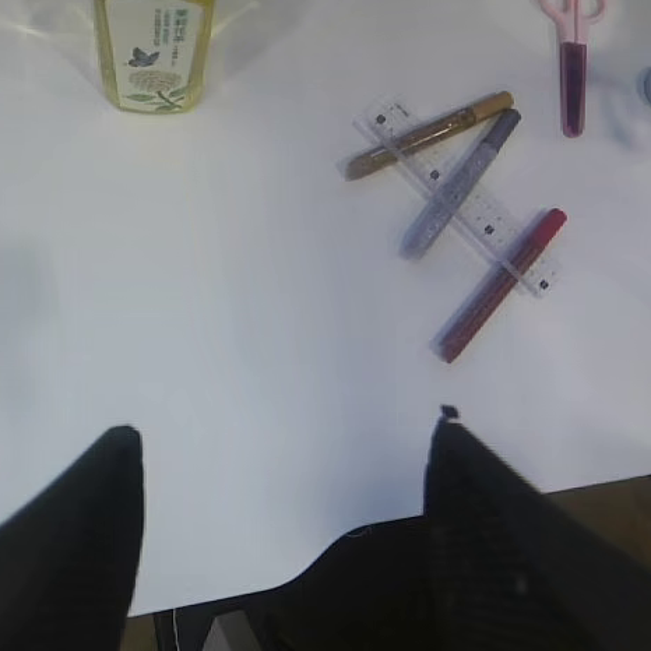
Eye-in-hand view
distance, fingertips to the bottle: 10.3 in.
